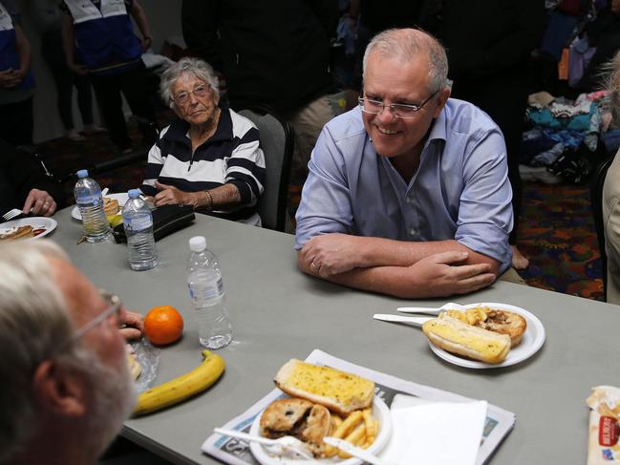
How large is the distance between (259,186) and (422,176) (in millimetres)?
901

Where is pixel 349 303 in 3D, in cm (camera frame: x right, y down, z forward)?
(10, 18, 158)

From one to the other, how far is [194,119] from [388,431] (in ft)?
6.06

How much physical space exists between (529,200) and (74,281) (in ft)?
12.7

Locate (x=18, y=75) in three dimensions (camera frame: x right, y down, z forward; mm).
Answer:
(-2075, -1116, 4324)

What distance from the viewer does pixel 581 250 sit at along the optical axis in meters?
3.51

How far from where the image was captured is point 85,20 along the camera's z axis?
16.0ft

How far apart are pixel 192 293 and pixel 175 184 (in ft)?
4.16

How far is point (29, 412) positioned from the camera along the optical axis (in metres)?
0.70

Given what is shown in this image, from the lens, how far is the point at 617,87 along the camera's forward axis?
1.64m

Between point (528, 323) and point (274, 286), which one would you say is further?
point (274, 286)

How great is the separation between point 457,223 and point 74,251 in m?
1.26

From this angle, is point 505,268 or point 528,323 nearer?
point 528,323

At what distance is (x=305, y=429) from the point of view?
1.11 metres

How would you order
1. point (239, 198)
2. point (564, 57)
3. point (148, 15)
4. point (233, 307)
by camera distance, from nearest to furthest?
point (233, 307) < point (239, 198) < point (564, 57) < point (148, 15)

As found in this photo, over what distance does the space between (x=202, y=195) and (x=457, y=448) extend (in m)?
1.60

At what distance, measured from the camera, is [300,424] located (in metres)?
1.12

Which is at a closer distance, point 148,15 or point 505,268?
point 505,268

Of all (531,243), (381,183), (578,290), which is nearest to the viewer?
(381,183)

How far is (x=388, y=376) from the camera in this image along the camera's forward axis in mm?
1266

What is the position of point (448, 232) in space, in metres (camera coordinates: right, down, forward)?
(0.44, 0.00, 1.92)

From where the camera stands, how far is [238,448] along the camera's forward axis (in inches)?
44.2

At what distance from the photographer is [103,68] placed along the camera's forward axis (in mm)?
5066
